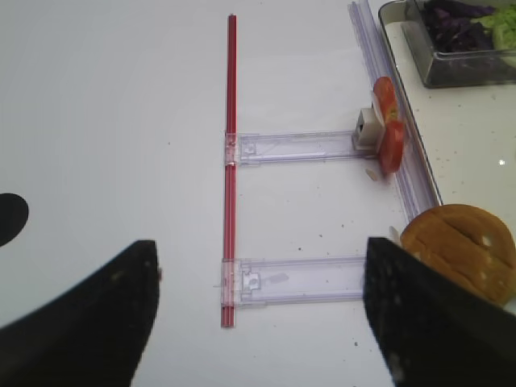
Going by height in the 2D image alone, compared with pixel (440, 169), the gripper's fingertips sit lower.
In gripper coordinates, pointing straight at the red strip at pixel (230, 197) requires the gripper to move down.
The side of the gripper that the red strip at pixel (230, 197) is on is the left.
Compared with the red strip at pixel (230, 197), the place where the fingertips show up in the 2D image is lower.
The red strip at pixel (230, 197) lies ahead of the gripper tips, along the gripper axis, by 22.1 centimetres.
